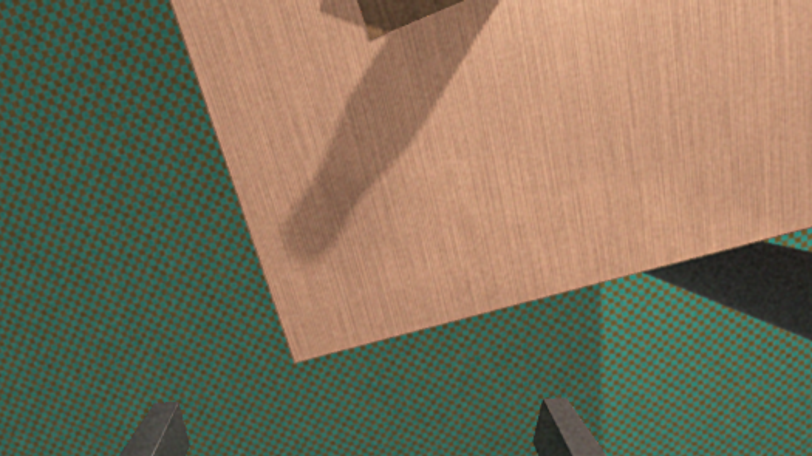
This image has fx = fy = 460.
Counting only the direction the gripper points, the point at x=501, y=254 is ahead of the jaw tips by 24 cm.
Taken left-right from the claw, the point at x=501, y=254 is located 11 cm to the right.
The up/down offset of the point at x=740, y=45 from the tool axis, in the gripper's frame, is 9 cm up.
The gripper is lined up with the point at x=457, y=155 once it moves 7 cm to the right and 2 cm up.
The forward distance from the fingertips along the gripper's pointing direction to the point at x=457, y=155 is 25 cm.
The approach-axis offset between the TCP and the point at x=740, y=45 is 27 cm.
